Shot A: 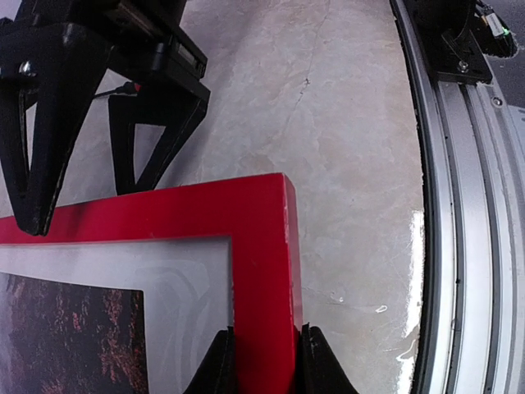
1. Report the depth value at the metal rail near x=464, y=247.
15.9 cm.
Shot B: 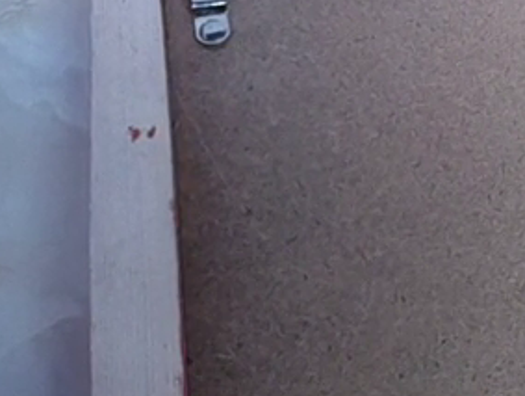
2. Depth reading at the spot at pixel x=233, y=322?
12.3 cm.
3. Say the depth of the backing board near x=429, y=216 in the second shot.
13.1 cm.
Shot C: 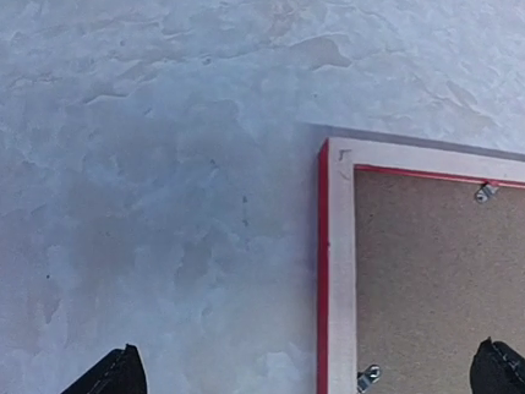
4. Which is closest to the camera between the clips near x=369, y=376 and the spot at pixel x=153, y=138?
The clips near x=369, y=376.
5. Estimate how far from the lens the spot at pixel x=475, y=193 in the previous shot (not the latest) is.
13.2 cm.
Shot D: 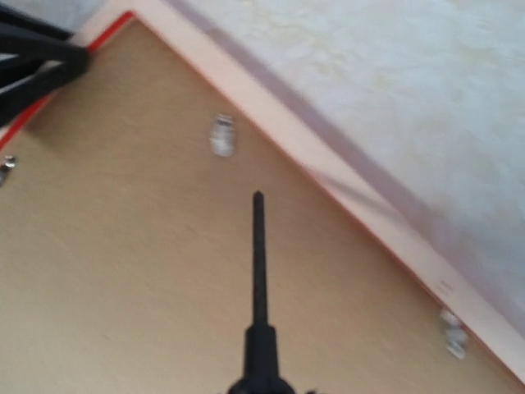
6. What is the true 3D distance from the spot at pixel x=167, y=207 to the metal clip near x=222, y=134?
4.7 cm.
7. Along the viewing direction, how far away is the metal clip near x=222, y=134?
21.4 cm.
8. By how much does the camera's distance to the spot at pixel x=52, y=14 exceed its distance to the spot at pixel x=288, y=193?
5.1 cm.
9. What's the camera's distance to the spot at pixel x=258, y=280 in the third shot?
22.8 cm.
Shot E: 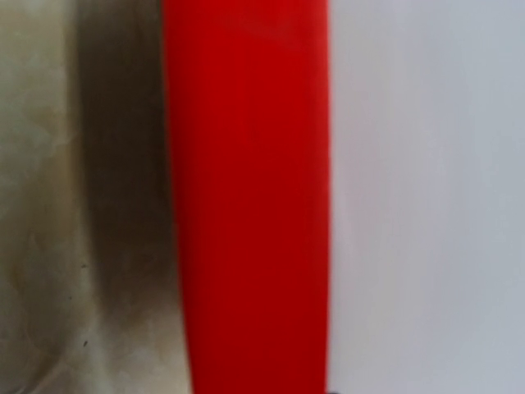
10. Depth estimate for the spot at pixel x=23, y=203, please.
20.8 cm.
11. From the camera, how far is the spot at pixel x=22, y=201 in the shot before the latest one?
22.4 cm.
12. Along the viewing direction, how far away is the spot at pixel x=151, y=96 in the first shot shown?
15.0 cm.
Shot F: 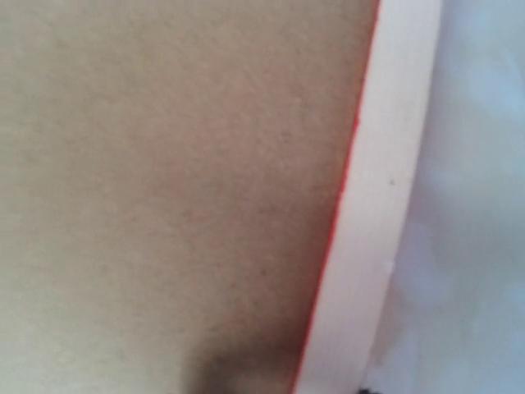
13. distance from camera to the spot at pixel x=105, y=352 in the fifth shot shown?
26.3 cm.
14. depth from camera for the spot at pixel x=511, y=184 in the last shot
11.0 cm.
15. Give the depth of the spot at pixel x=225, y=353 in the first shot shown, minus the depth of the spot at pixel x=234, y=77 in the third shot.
-19.3 cm.
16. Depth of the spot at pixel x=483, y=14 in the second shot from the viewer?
15.0 cm.
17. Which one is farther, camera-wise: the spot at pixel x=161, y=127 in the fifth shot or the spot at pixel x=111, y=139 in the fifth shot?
The spot at pixel x=161, y=127 in the fifth shot.
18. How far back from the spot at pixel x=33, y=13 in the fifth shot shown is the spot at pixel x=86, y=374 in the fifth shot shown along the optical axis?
4.7 cm.
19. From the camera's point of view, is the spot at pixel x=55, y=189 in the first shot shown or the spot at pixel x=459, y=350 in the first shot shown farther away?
The spot at pixel x=459, y=350 in the first shot shown.
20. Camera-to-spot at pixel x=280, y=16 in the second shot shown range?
15.0 cm.
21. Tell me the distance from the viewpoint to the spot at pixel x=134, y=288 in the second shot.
12.3 cm.
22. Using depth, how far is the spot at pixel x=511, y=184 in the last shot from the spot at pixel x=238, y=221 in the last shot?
7.9 cm.
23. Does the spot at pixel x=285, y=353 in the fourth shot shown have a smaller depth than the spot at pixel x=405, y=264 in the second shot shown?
Nope.
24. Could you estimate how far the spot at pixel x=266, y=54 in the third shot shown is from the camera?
27.7 cm.
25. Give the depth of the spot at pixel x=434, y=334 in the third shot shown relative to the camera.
22.2 cm.
